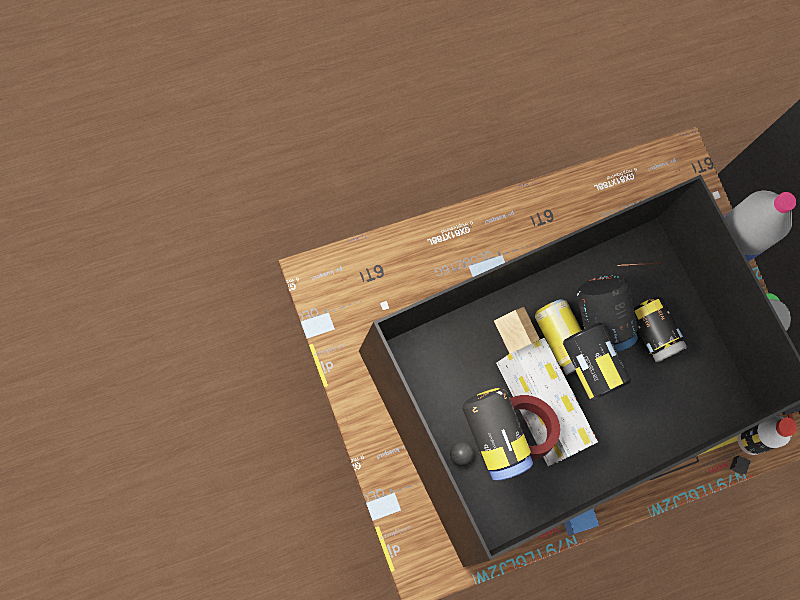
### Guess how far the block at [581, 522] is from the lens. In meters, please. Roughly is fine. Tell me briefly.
2.2 metres or so.

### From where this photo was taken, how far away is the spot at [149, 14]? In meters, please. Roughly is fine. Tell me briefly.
Approximately 3.3 metres.

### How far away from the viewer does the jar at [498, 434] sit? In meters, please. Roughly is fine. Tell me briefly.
2.0 metres or so.

